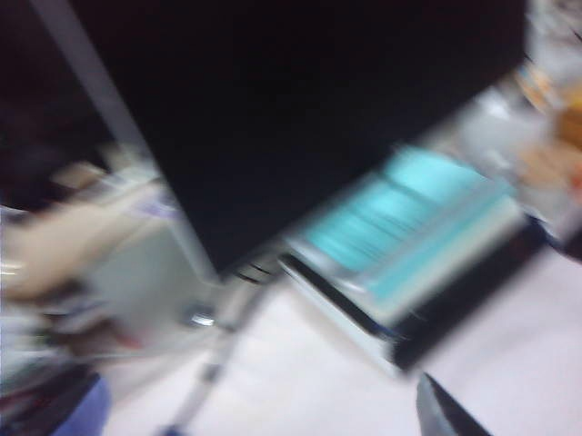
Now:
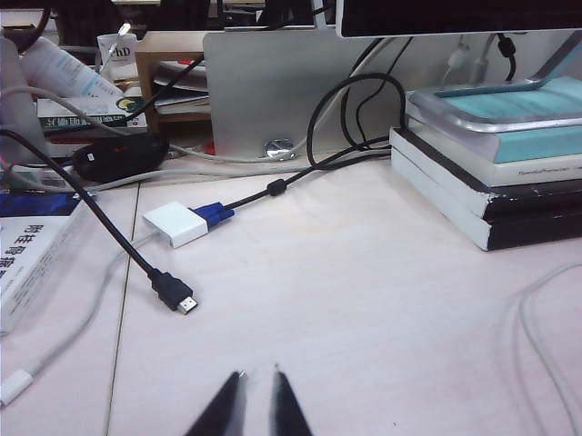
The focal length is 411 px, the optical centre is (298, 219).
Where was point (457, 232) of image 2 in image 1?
[373, 363]
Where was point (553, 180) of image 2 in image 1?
[426, 293]
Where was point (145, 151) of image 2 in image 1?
[70, 394]
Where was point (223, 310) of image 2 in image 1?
out of view
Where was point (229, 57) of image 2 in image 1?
[113, 276]
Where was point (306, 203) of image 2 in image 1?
[240, 381]
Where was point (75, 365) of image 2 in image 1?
out of view
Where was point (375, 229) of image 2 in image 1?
[307, 390]
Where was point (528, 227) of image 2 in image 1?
[423, 347]
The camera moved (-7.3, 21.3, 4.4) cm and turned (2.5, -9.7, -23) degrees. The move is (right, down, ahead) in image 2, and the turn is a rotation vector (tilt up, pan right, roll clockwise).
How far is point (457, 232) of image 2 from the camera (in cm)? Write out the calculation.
Same point in image 1: (373, 363)
Lens distortion: small
Corrected for the turn = (373, 363) rotated by (-2.5, 9.7, 23) degrees = (377, 421)
Parallax in y = 421 - 232 = 189 px
Pixels from centre = 421 - 219 = 202 px
Depth = (focal length * move down - pixels from centre * move ahead) / parallax = (411 * 21.3 - 202 * 4.4) / 189 = (8754.3 - 888.8) / 189 = 7865.5 / 189 = 41.6 cm
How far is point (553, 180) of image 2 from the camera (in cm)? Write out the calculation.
Same point in image 1: (426, 293)
Lens distortion: small
Corrected for the turn = (426, 293) rotated by (-2.5, 9.7, 23) degrees = (460, 379)
Parallax in y = 379 - 180 = 199 px
Pixels from centre = 379 - 219 = 160 px
Depth = (focal length * move down - pixels from centre * move ahead) / parallax = (411 * 21.3 - 160 * 4.4) / 199 = (8754.3 - 704) / 199 = 8050.3 / 199 = 40.5 cm
